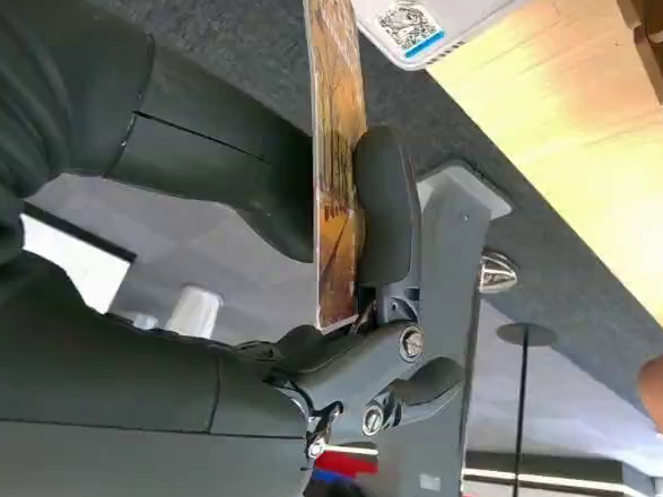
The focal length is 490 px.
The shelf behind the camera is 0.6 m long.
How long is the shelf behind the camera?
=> 0.6 m
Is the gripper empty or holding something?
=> Holding something
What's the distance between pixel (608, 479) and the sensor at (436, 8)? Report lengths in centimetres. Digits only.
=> 554.2
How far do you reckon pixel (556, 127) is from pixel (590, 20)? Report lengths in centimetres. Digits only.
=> 6.8
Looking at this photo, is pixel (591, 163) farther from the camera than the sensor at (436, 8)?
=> Yes.
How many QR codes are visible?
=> One
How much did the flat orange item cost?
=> The photo can't show what it cost.
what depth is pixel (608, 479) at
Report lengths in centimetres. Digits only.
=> 449.6
